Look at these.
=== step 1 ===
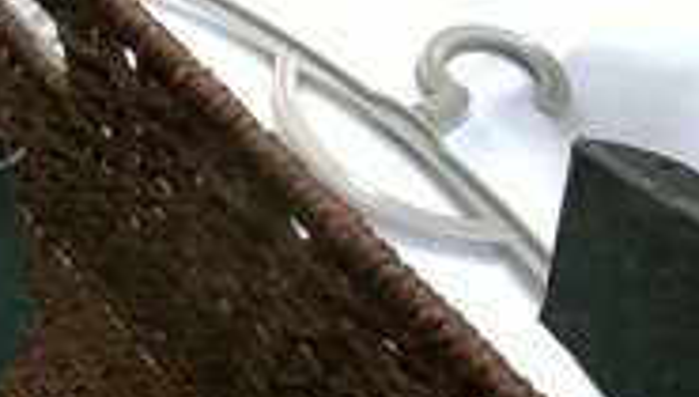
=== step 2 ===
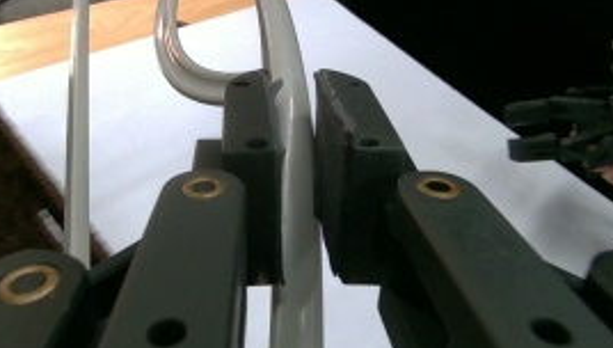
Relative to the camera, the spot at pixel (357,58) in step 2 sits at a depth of 65 cm.
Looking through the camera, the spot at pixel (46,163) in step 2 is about 38 cm away.
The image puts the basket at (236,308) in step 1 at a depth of 19 cm.
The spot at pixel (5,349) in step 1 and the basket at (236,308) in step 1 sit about 9 cm from each other.
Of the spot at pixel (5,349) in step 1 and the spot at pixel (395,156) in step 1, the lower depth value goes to the spot at pixel (5,349) in step 1.
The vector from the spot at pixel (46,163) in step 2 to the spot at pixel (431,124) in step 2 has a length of 42 cm.
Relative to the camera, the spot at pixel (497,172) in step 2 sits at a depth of 58 cm.
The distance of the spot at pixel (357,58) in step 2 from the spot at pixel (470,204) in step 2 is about 59 cm.
